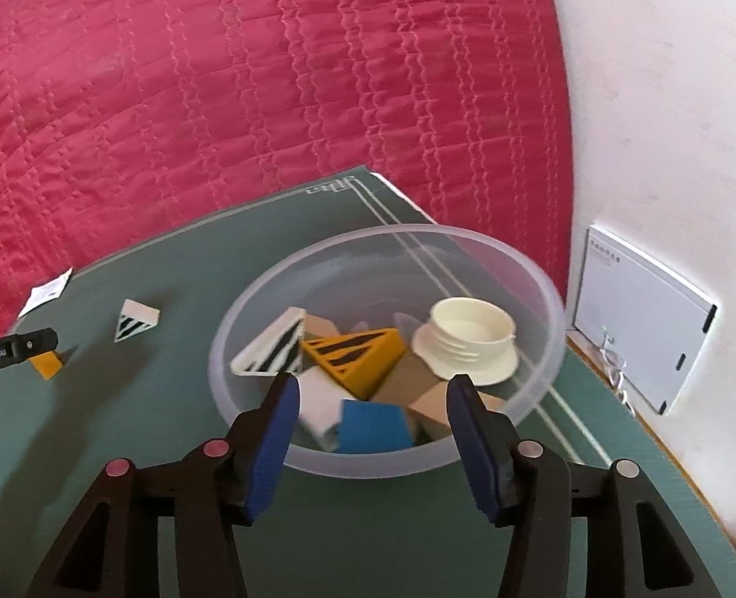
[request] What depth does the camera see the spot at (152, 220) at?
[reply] Approx. 0.561 metres.
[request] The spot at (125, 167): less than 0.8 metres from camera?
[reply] Yes.
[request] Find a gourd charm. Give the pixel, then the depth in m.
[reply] Not visible.
